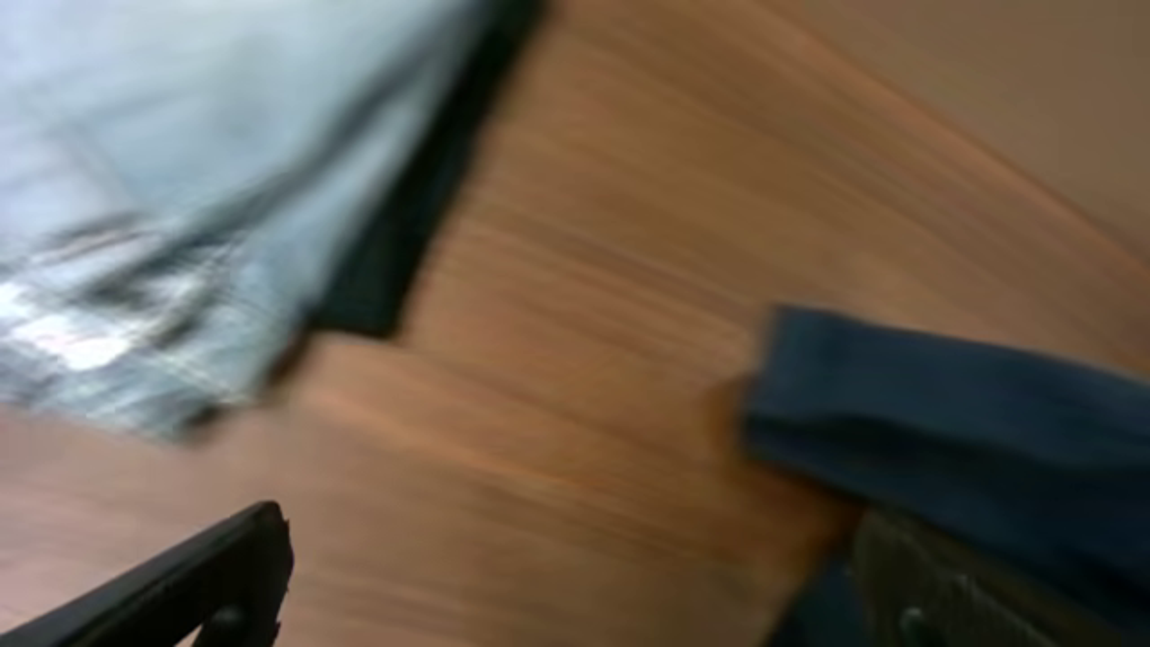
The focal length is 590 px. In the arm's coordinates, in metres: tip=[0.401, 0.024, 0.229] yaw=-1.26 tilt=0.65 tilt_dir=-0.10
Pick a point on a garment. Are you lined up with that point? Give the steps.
Garment: pixel (218, 123)
Where the gripper would land, going straight down: (446, 439)
Offset right in the picture ≈ -0.105 m
Offset up in the picture ≈ 0.135 m
Picture right, in the arm's axes = (cos(yaw), sin(yaw)) = (cos(-1.26), sin(-1.26)) = (0.306, -0.952)
Picture up, in the arm's axes = (-sin(yaw), cos(yaw)) = (0.952, 0.306)
Move = offset right × picture right + offset up × picture up = -0.105 × (0.306, -0.952) + 0.135 × (0.952, 0.306) = (0.096, 0.141) m
Goal = tip + move = (0.401, 0.024) + (0.096, 0.141) = (0.497, 0.165) m
Length of the move = √(0.096² + 0.141²) = 0.171 m
Lined up (within 0.02 m)? 0.171 ≥ 0.02, so no
